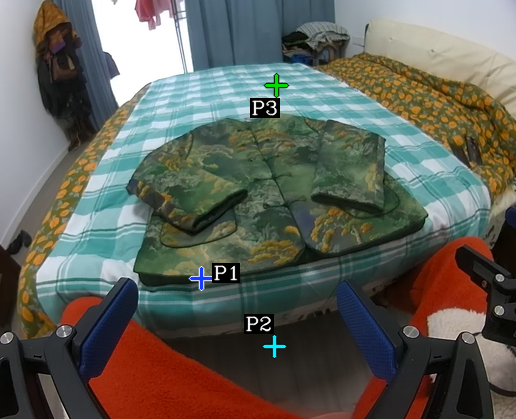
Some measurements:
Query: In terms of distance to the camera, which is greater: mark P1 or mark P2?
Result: mark P2
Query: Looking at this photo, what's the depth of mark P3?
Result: 1180 millimetres
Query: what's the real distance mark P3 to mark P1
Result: 1173 millimetres
